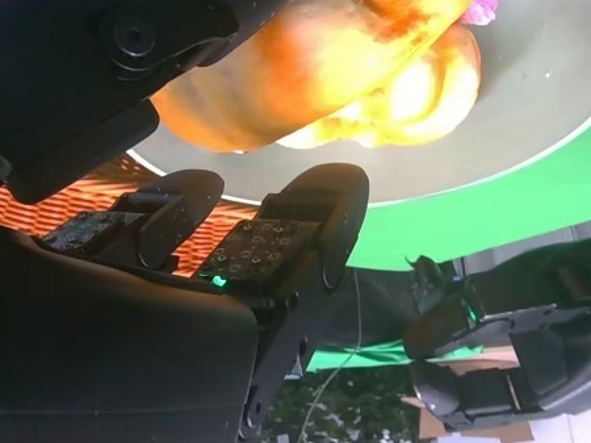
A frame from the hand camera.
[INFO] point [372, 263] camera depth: 0.816m
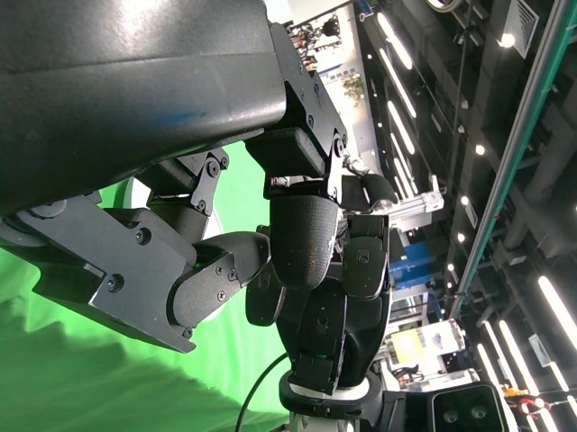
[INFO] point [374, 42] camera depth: 5.188m
